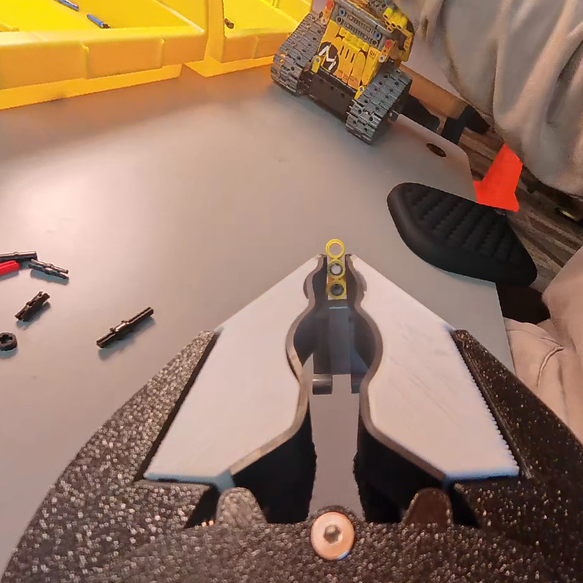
How far is point x=143, y=241 from where the picture was taken (m)? Leave out the unit.
0.250

Work out how far point x=417, y=401 is from the camera's viewpoint. Measure in m. Leave out the unit.
0.074

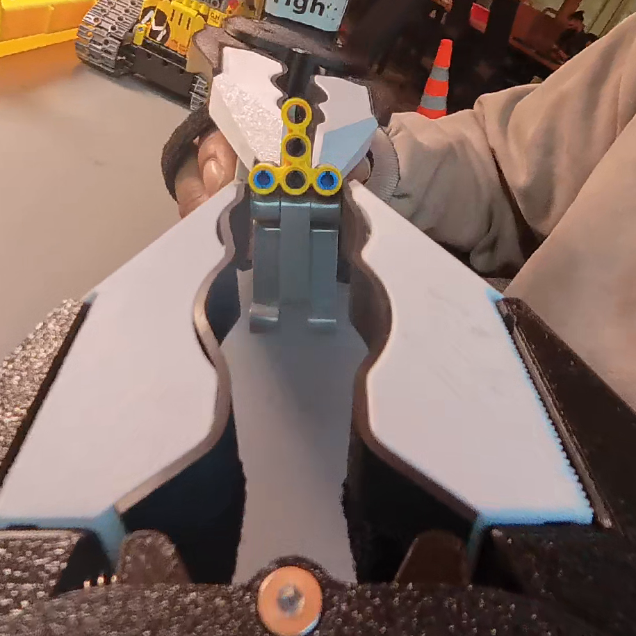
How far is point x=364, y=145 from where the picture was taken (m)? Leave out the unit.
0.196

Work out how far point x=589, y=68 is from the camera's viewpoint. Measure in m. Leave out the unit.
0.357

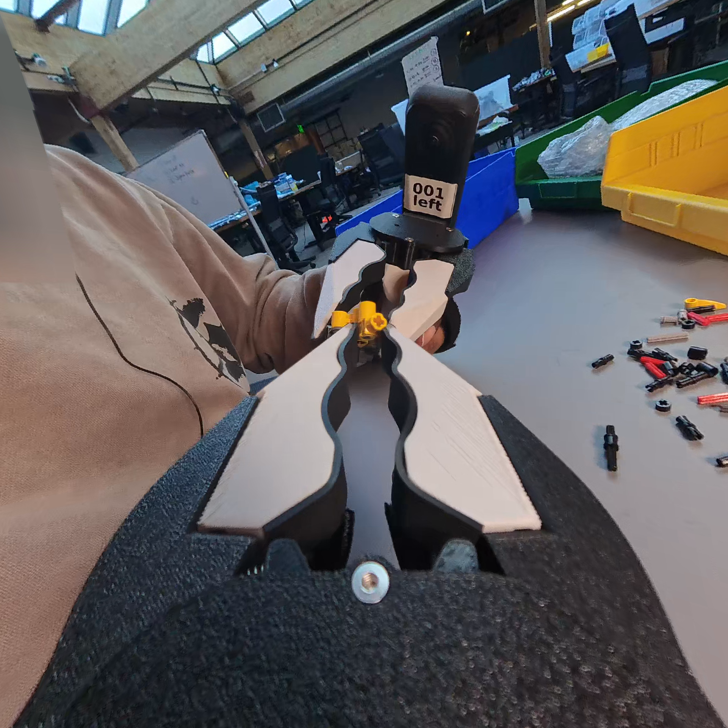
How far is point x=197, y=150 from where the picture was taken (m)? Leave out the unit.
2.773

Work out how far point x=53, y=414 is from the camera's viewpoint. Measure in m. Leave out the unit.
0.182

